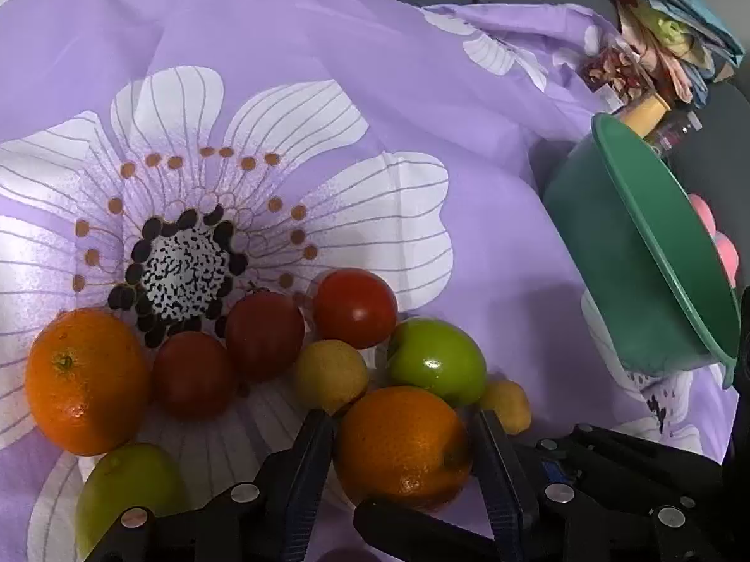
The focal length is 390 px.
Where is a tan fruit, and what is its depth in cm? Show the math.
Pixel: (332, 375)
Endpoints: (298, 395), (359, 353)
Size in the image = √((359 - 298)² + (395 - 353)²) = 74 px
Real size ≈ 2.5 cm
Depth = focal length · real size / size in the image = 390 · 2.5 / 74 = 13.2 cm
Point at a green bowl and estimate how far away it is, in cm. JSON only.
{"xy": [641, 247], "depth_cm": 16.7}
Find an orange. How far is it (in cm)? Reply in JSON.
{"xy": [86, 372], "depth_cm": 7.5}
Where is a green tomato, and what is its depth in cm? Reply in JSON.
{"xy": [430, 355], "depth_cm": 13.6}
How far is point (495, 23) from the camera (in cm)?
41.0
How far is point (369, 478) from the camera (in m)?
0.104
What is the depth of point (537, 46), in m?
0.467
